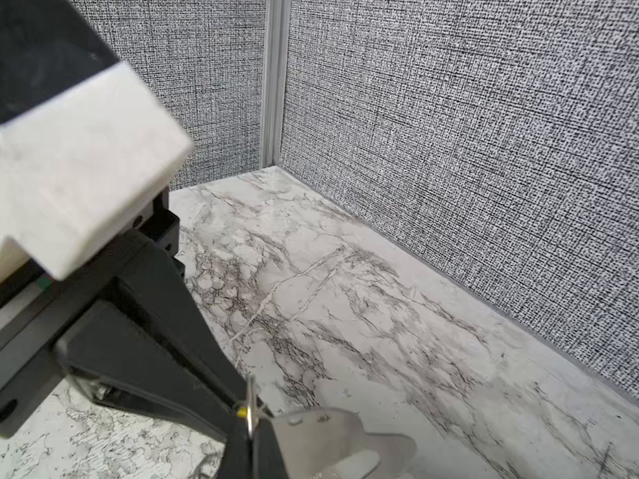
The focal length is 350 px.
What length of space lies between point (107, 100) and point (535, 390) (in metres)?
0.524

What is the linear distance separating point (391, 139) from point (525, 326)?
0.349m

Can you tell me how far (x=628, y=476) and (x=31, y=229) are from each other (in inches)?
20.80

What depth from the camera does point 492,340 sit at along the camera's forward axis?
51.0cm

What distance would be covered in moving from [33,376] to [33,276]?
3.0 cm

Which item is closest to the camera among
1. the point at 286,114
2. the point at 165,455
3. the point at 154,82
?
the point at 165,455

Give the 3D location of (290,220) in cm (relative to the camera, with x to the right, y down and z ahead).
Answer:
(-6.2, -3.5, 67.8)

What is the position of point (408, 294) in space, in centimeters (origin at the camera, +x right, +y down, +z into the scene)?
(12.8, 7.8, 55.7)

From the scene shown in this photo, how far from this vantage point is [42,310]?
96 millimetres

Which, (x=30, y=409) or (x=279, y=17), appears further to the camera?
(x=279, y=17)

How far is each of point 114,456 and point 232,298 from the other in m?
0.232

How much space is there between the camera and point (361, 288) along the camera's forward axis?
1.810 ft

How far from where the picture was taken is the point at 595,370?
1.707 feet

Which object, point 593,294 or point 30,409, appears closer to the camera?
point 30,409

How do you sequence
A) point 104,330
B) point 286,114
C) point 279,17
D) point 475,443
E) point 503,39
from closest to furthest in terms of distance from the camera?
point 104,330 < point 475,443 < point 503,39 < point 279,17 < point 286,114

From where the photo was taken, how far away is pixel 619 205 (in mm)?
472

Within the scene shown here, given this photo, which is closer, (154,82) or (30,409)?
(30,409)

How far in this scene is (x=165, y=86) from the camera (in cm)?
67.7

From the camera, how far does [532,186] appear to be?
0.529m

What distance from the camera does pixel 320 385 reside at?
1.329ft

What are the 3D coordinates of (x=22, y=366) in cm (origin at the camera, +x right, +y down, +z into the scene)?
(-8.7, 3.5, 8.7)

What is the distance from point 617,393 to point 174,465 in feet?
1.658

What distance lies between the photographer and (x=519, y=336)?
0.524 meters
